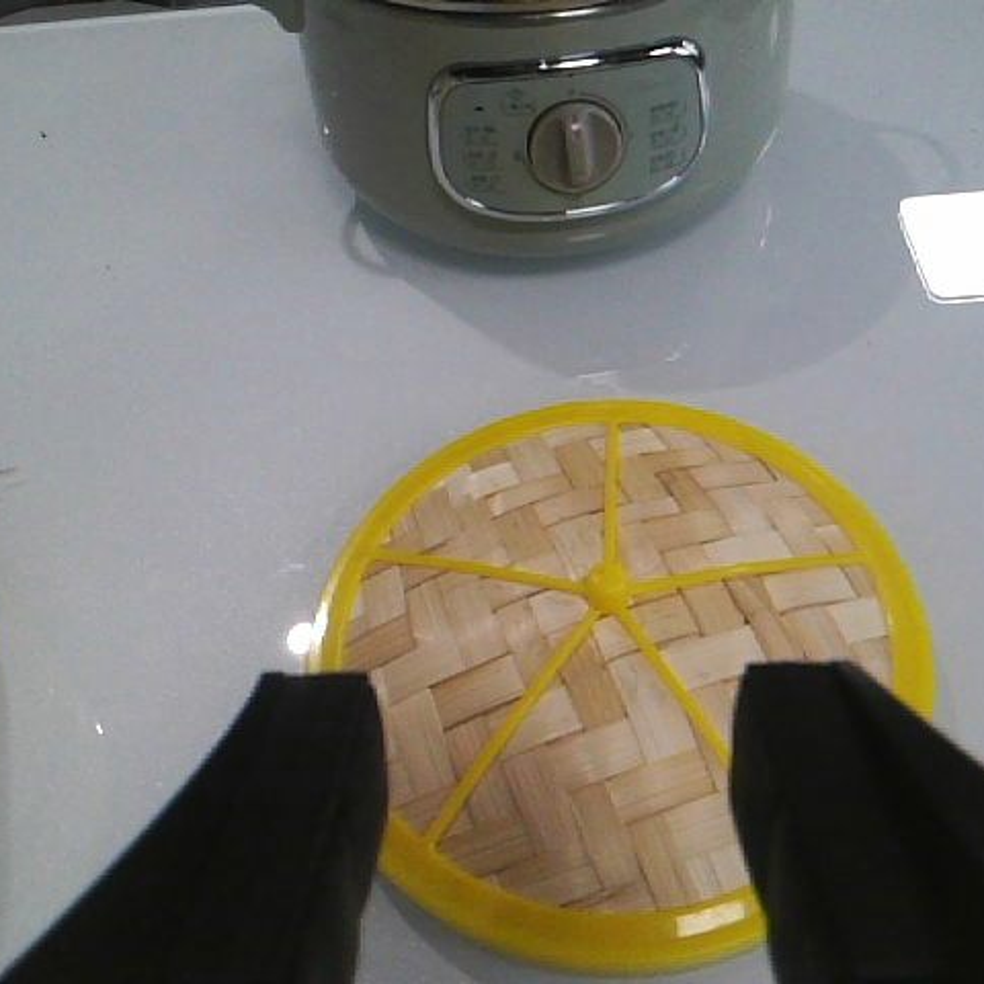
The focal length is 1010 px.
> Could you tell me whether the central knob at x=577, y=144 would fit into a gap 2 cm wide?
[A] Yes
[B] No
[B] No
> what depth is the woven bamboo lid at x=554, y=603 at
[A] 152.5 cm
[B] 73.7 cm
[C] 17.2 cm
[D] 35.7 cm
[D] 35.7 cm
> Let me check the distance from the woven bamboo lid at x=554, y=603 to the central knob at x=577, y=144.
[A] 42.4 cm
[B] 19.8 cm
[B] 19.8 cm
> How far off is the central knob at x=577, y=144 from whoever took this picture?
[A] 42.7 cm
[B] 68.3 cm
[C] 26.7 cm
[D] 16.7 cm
[A] 42.7 cm
